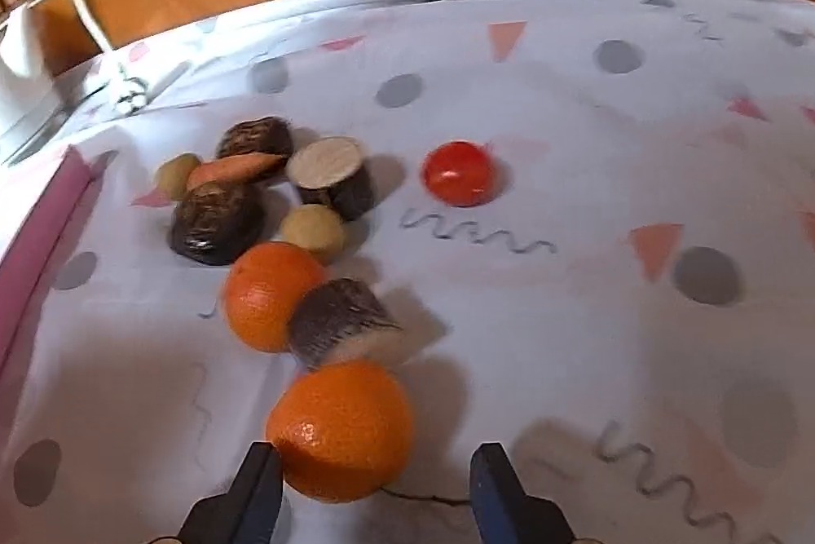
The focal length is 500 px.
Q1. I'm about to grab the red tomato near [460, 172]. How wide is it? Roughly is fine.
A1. approximately 3cm

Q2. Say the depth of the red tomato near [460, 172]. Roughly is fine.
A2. approximately 20cm

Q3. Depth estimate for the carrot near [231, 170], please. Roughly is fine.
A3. approximately 23cm

